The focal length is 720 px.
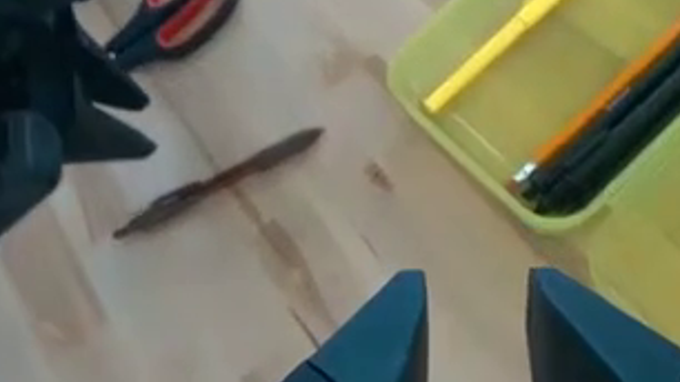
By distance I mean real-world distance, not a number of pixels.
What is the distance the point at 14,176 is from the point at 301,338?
0.557 feet

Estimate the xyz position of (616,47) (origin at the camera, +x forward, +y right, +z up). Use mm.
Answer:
(394, 156, 81)

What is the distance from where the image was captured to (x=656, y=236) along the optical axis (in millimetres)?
348

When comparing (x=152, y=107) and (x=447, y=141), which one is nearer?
(x=447, y=141)

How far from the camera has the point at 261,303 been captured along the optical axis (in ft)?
1.338

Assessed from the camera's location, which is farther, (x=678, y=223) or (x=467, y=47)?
(x=467, y=47)

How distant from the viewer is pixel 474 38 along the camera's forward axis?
1.348ft

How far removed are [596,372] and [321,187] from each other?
0.350 meters

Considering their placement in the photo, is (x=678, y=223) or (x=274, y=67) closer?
(x=678, y=223)

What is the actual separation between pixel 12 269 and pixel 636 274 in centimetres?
36.8

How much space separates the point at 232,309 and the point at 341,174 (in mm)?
97

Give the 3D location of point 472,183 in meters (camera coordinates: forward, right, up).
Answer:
(0.395, 0.073, 0.004)

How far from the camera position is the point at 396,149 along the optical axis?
417 millimetres

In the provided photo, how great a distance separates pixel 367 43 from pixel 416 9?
0.037m

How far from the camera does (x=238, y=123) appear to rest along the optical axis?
459 millimetres

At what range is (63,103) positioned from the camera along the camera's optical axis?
325mm

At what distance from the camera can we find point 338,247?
0.405m

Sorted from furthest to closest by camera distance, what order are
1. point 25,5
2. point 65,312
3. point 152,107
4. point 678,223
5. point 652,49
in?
point 152,107
point 65,312
point 652,49
point 678,223
point 25,5

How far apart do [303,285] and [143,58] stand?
20.2 cm

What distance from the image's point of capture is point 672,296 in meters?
0.337

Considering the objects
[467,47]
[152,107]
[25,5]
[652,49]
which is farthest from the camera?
[152,107]

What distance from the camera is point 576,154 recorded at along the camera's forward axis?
0.367m

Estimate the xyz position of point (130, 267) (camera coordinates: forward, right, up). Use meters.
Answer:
(0.443, -0.122, -0.045)
